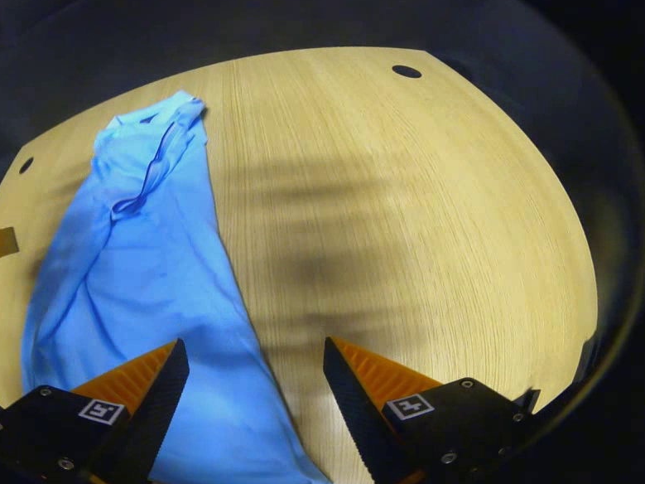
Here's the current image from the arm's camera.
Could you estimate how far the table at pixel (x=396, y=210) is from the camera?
24.4 centimetres

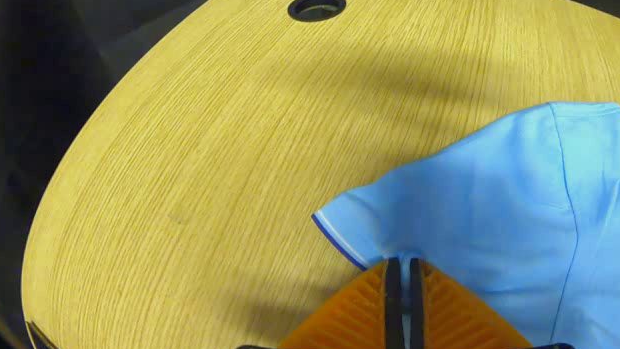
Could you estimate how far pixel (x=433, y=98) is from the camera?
20.6 centimetres

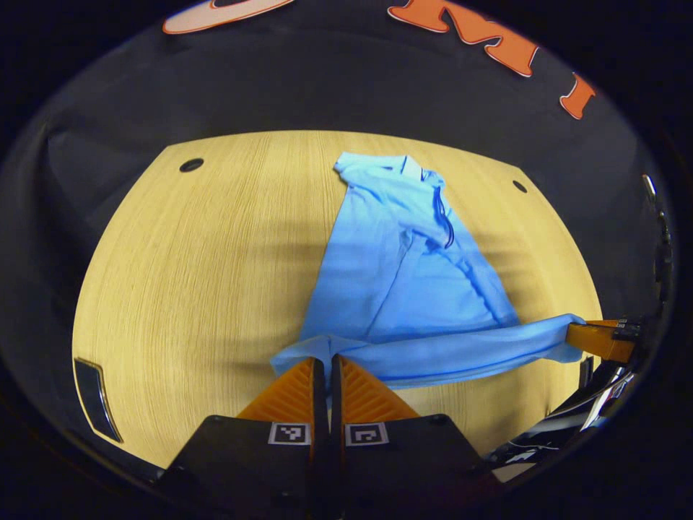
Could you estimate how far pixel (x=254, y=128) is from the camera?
45.7 centimetres

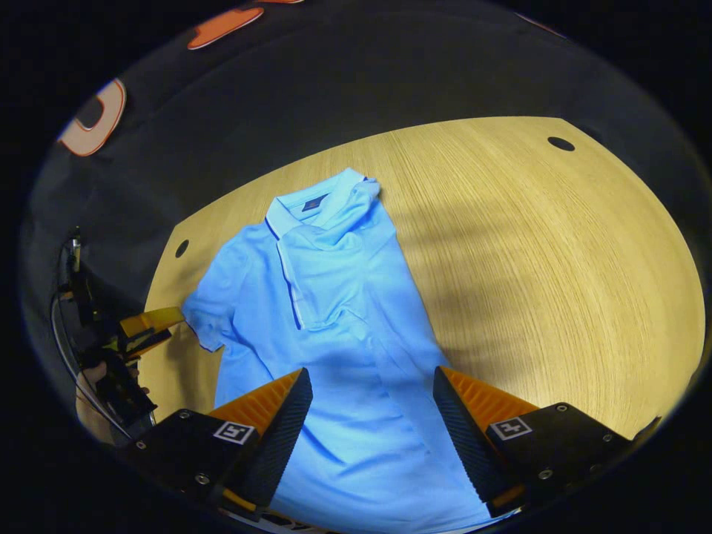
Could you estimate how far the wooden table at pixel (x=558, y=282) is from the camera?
17.2 centimetres

